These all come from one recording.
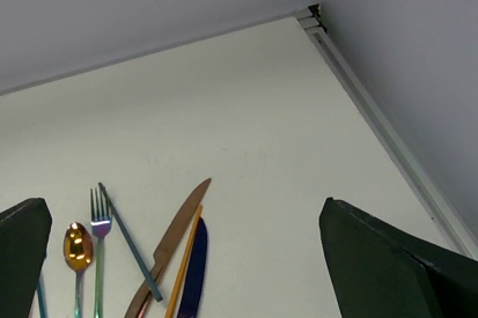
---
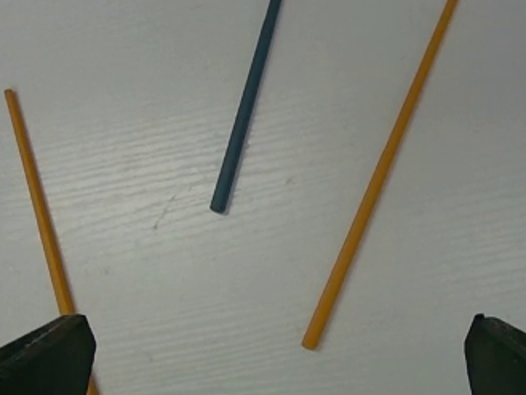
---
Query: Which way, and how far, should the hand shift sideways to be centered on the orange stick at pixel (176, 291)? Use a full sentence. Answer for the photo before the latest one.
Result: The left/right displacement of the orange stick at pixel (176, 291) relative to the tool tip is 0.5 cm left.
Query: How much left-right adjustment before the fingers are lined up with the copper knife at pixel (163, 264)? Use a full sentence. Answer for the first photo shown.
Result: The horizontal offset in the image from the tool tip to the copper knife at pixel (163, 264) is 1.9 cm left.
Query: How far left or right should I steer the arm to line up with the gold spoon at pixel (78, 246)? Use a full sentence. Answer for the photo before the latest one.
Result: For the fingers to line up with the gold spoon at pixel (78, 246), the hand should shift 11.4 cm left.
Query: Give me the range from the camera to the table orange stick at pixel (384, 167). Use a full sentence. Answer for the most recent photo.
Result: The distance from the camera to the table orange stick at pixel (384, 167) is 30.2 cm.
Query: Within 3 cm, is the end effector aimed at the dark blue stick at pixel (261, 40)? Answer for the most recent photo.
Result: no
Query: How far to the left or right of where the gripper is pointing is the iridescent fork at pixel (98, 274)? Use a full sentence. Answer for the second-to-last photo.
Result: The arm's lateral step to align the jaws with the iridescent fork at pixel (98, 274) is 8.9 cm left.
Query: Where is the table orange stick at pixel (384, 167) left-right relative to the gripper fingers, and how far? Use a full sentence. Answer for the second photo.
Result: The arm's lateral step to align the jaws with the table orange stick at pixel (384, 167) is 5.2 cm right.
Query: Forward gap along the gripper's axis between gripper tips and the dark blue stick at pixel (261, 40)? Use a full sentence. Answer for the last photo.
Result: The gripper's remaining advance to be level with the dark blue stick at pixel (261, 40) is 20.7 cm.
